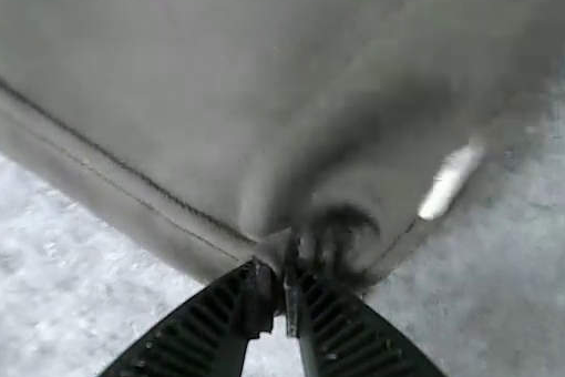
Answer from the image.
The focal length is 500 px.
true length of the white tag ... 0.029 m
